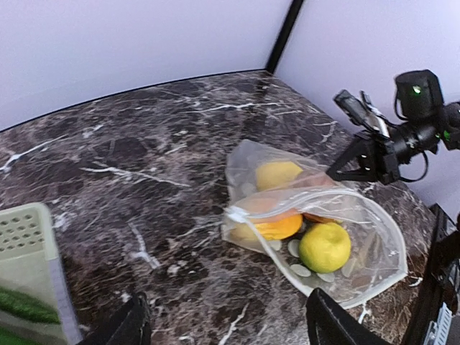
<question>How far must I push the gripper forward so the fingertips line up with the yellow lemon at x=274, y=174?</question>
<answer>About 27.2 centimeters.</answer>
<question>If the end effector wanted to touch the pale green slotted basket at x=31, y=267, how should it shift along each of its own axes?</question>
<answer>Go 23.0 centimeters left, 10.2 centimeters down and 8.6 centimeters forward.</answer>
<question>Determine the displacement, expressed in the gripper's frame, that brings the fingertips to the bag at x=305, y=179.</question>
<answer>In the end effector's frame, the offset from the fingertips to the bag at x=305, y=179 is 11.9 centimeters right, 6.6 centimeters down and 26.2 centimeters forward.</answer>
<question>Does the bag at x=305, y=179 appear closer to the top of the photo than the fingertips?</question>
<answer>Yes.</answer>
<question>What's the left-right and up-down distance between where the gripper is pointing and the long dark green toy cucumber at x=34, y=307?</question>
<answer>20.6 centimeters left and 11.8 centimeters down.</answer>
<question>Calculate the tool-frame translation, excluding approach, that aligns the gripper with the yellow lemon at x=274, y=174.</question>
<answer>The sideways and vertical offset from the gripper's axis to the yellow lemon at x=274, y=174 is 7.2 centimeters right and 6.3 centimeters down.</answer>
